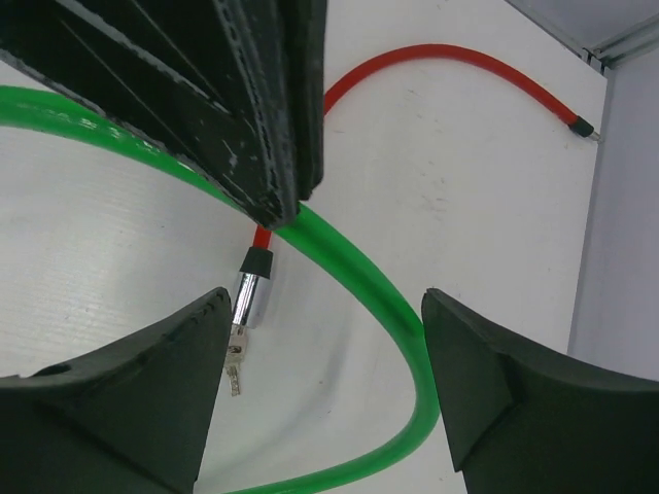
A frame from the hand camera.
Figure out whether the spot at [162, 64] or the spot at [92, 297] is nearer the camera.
the spot at [162, 64]
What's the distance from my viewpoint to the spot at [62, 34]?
0.082 m
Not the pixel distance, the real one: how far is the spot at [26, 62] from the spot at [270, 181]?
0.054 m
